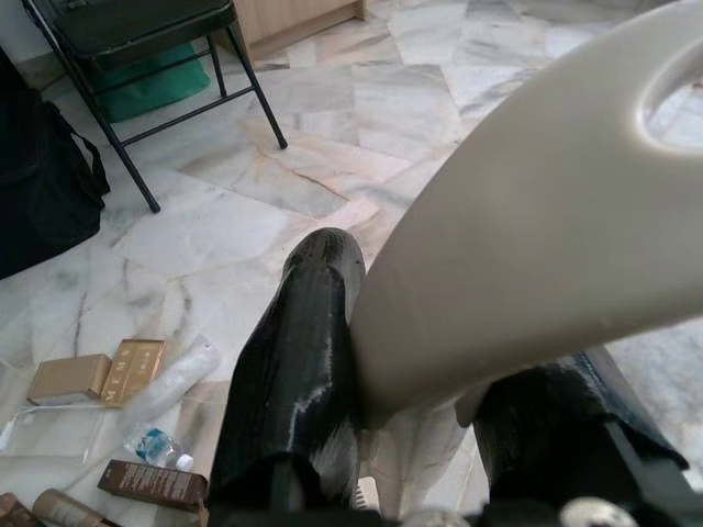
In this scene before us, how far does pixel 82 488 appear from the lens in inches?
28.71

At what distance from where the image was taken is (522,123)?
2.95 inches

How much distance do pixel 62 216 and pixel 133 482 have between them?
65.4cm

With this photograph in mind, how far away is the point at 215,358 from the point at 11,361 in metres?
0.44

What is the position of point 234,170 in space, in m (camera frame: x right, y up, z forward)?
(-0.325, 0.244, 1.215)

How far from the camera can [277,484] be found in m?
0.07

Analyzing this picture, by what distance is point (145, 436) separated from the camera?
0.74m

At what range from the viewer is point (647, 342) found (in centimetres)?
83.5

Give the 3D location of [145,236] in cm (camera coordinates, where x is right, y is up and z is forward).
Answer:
(-51.0, 5.4, 107.9)

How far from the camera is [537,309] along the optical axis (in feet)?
0.22

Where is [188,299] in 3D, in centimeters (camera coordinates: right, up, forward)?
(-35.5, -8.9, 95.2)

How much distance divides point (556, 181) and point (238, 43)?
1249mm

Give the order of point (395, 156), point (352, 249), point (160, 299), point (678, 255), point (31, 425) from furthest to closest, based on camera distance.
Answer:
point (395, 156)
point (160, 299)
point (31, 425)
point (352, 249)
point (678, 255)

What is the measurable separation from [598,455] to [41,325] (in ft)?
3.69

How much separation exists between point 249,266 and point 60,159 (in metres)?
0.50

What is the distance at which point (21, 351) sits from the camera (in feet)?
2.96

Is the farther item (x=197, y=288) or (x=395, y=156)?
(x=395, y=156)

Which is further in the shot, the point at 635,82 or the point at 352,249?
the point at 352,249

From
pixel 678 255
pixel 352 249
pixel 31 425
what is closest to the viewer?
pixel 678 255

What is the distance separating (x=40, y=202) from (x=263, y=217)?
48.6 centimetres

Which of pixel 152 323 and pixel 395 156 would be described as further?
pixel 395 156

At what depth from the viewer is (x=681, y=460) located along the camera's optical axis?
74 mm

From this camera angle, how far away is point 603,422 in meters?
0.07
